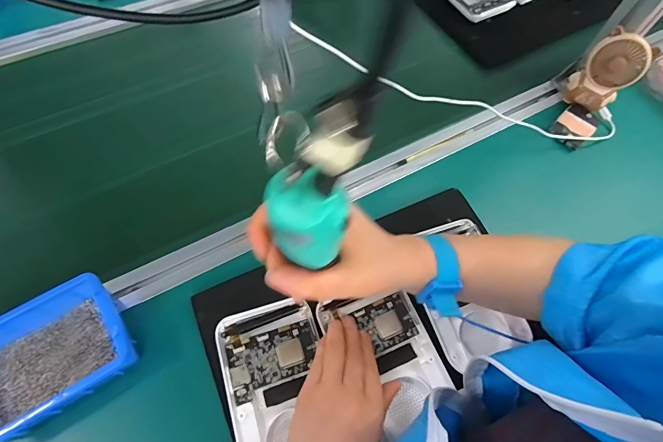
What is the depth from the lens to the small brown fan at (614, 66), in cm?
51.0
